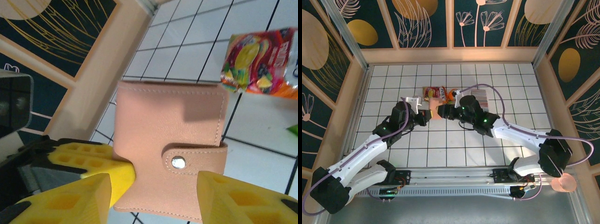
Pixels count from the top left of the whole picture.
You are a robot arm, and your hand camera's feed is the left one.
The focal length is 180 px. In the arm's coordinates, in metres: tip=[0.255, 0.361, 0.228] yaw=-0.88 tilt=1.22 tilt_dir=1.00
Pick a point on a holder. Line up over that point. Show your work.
Holder: at (170, 140)
Going straight down, the gripper lands at: (265, 221)
Gap right in the image ~ -0.002 m
Gap up in the image ~ 0.033 m
Image right, in the arm's axes = (cos(yaw), sin(yaw)) = (cos(-0.88), sin(-0.88)) = (0.637, -0.771)
Image up, in the arm's axes = (-sin(yaw), cos(yaw)) = (0.771, 0.637)
Move = gap right * image right + gap up * image up = -0.002 * (0.637, -0.771) + 0.033 * (0.771, 0.637) = (0.024, 0.023) m
New position = tip + move = (0.255, 0.361) + (0.024, 0.023) = (0.279, 0.384) m
Length of the move = sqrt(0.024**2 + 0.023**2) = 0.033 m
Lined up to begin with (within 0.02 m)? 0.033 >= 0.02, so no
